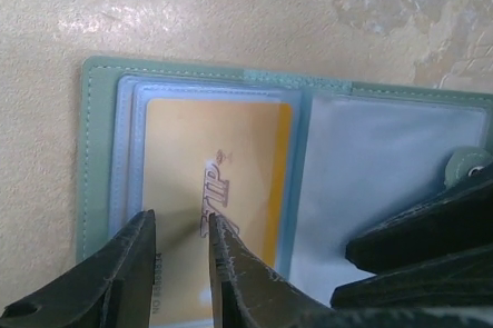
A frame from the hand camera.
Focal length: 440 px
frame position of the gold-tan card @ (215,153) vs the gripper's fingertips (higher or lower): higher
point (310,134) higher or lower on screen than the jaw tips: higher
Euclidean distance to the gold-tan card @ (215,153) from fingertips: 3.0 cm
